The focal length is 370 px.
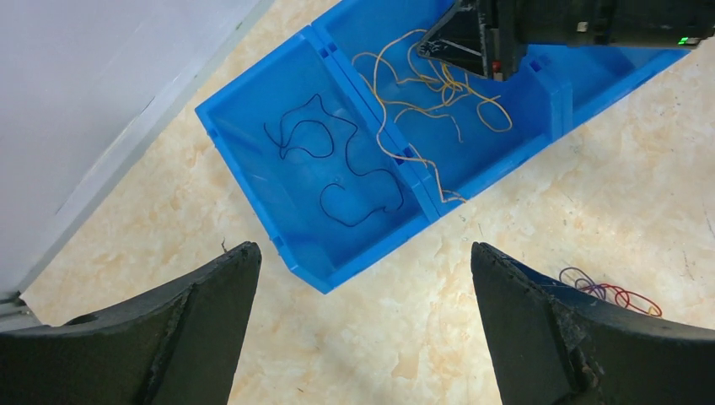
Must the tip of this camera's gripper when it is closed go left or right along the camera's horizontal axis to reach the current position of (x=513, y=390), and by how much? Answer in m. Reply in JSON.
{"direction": "right", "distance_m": 0.044}

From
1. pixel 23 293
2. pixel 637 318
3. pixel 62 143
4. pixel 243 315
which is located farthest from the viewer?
pixel 23 293

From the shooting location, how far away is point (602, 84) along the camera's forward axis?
42.7 cm

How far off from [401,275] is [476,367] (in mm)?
136

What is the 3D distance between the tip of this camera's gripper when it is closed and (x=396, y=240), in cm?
25.0

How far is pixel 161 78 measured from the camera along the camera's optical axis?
507mm

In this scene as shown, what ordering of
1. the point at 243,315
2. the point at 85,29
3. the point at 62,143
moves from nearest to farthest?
1. the point at 243,315
2. the point at 85,29
3. the point at 62,143

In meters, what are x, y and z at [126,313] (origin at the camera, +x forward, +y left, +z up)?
(0.077, 0.051, -0.024)

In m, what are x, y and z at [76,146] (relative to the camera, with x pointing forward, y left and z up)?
(0.479, 0.382, 0.075)

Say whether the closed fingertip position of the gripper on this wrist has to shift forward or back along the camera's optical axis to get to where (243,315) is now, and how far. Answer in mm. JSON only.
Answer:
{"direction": "back", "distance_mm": 20}

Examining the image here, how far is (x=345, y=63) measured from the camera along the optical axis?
0.36 metres

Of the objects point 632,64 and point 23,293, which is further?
point 23,293

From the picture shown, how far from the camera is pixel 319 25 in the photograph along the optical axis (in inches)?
14.64

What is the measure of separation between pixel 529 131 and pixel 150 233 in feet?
1.67

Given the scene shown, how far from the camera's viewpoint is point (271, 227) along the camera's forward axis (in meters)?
0.36

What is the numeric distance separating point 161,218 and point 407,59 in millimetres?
397

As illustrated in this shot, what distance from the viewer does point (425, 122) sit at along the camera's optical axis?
0.46 meters

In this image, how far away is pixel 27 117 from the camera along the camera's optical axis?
1.336ft

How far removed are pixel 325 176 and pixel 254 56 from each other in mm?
205

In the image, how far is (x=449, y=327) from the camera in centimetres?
43.0

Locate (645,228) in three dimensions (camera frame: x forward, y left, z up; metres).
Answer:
(0.408, -0.319, -0.029)

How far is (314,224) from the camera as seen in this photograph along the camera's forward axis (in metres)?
0.46

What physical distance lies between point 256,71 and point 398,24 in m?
0.18

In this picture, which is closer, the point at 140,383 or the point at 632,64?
the point at 140,383

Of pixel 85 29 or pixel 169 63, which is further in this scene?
pixel 169 63

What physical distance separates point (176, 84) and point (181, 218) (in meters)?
0.20

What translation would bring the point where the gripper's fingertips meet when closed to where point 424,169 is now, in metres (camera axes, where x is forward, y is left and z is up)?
(0.192, -0.057, 0.050)
